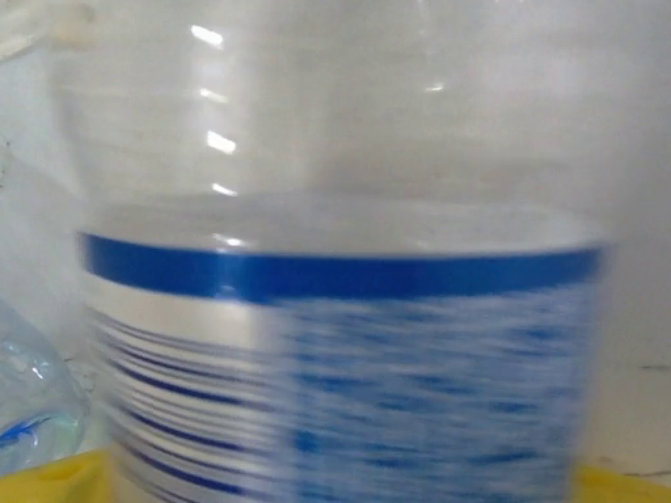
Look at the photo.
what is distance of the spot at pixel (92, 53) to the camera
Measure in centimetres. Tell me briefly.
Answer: 10cm.
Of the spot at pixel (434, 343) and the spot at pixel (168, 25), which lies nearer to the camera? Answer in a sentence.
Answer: It looks like the spot at pixel (434, 343) is nearer.
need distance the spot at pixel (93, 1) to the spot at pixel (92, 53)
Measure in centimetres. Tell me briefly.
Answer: approx 1cm
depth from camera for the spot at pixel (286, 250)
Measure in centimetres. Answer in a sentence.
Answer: I'd say 9cm.
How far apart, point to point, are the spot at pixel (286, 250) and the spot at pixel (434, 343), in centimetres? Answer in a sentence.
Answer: The distance is about 3cm.
